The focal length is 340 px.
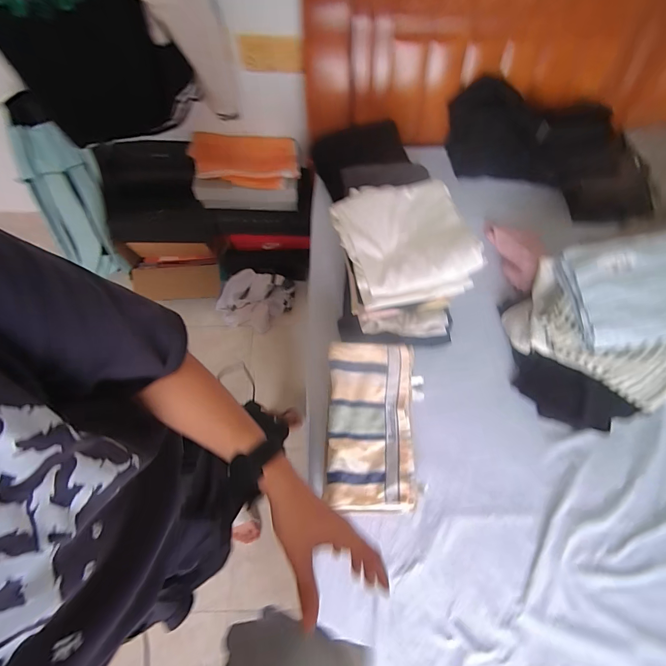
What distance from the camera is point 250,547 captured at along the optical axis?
1.170 meters

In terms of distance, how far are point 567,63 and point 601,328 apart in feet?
2.433

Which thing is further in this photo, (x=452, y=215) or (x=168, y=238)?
(x=168, y=238)

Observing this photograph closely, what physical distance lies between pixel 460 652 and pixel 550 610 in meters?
0.190

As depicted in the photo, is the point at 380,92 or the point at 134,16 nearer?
the point at 134,16

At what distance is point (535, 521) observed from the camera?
67.8cm

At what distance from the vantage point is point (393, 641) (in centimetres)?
62.3

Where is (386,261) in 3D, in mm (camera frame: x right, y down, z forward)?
(108, -142, 681)

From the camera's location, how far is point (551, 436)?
29.08 inches

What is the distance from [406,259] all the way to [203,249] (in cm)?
100.6

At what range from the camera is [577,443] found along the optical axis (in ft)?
2.400

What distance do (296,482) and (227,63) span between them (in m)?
1.040

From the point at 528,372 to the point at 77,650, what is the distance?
2.702 ft

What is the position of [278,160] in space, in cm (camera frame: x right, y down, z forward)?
(-18.4, -58.8, 117.8)

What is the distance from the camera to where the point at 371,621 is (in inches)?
24.99

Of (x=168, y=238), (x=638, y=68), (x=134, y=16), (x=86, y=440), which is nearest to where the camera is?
(x=86, y=440)

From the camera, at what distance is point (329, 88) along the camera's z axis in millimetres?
994

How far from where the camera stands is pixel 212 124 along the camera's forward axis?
1086 millimetres

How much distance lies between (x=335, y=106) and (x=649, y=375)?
107.3cm

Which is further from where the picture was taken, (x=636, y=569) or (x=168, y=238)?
(x=168, y=238)

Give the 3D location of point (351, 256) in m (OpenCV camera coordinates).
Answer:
(0.039, -0.155, 0.695)

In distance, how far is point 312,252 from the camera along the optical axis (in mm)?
1248

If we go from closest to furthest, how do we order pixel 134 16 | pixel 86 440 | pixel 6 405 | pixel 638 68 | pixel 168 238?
pixel 6 405 < pixel 86 440 < pixel 134 16 < pixel 638 68 < pixel 168 238
